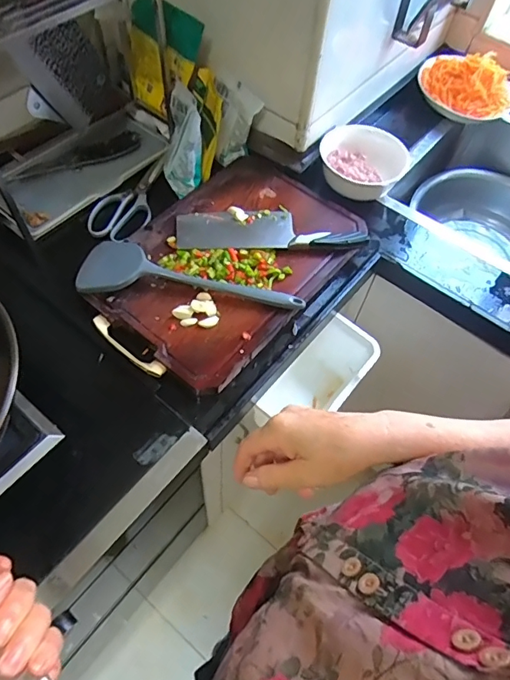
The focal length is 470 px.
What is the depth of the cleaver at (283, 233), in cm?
72.2
